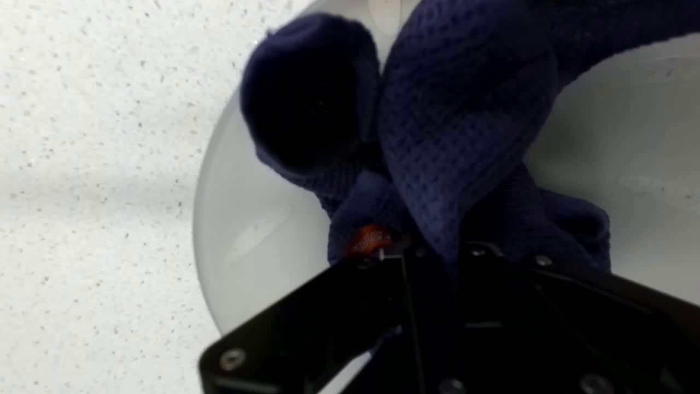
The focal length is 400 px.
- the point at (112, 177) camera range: 8.8 in.
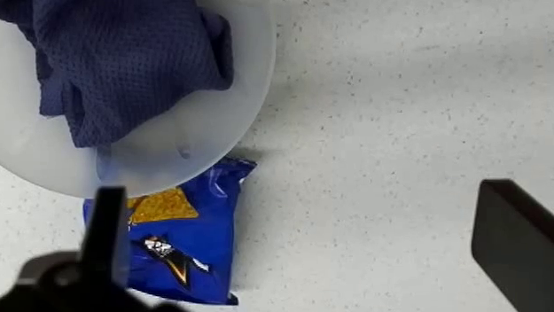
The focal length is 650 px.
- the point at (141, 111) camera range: 16.2 in.
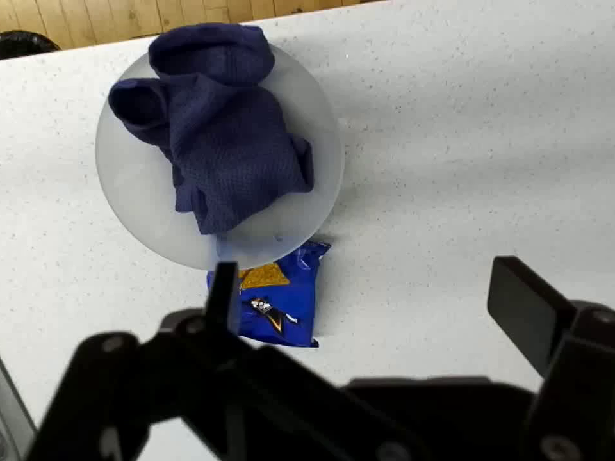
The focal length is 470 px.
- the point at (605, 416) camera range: 3.3 in.
